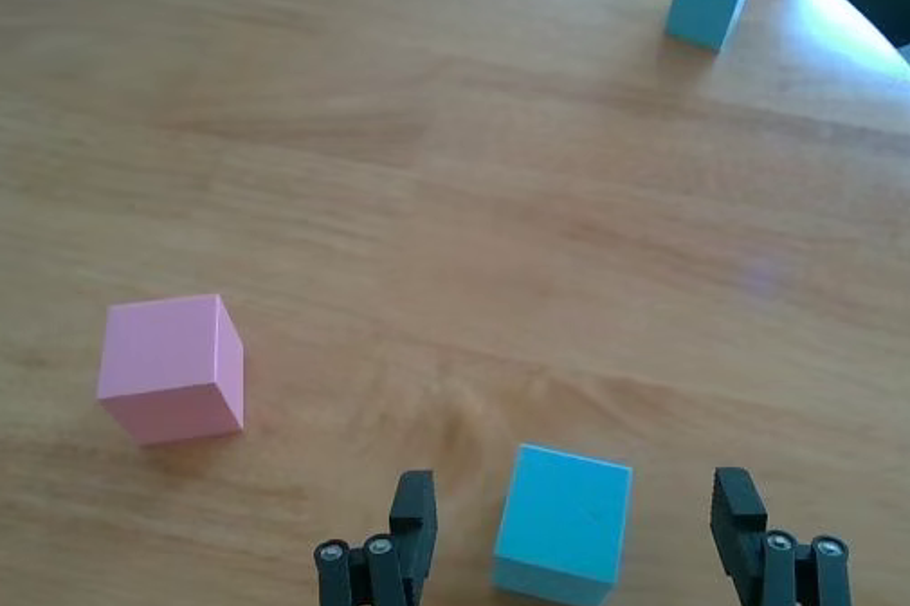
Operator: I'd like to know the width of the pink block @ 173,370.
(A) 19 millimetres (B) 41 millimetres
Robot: B
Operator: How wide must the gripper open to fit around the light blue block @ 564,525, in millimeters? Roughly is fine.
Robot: 30 millimetres.
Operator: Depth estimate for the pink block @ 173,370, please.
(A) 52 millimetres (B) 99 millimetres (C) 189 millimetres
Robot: C
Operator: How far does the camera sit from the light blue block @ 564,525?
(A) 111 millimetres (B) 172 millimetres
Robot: B
